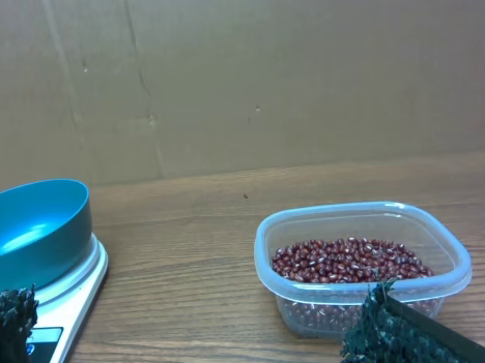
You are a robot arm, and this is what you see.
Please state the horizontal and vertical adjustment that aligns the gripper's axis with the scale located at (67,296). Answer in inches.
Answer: Move the gripper 5.5 inches left and 7.1 inches down.
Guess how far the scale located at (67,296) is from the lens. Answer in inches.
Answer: Roughly 13.8 inches.
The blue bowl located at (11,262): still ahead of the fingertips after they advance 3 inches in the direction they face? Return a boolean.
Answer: true
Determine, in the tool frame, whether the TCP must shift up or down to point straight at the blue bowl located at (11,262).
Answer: The gripper should go down.
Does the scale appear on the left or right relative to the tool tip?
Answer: Left.
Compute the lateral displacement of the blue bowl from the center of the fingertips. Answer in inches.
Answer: Something like 6.8 inches left.
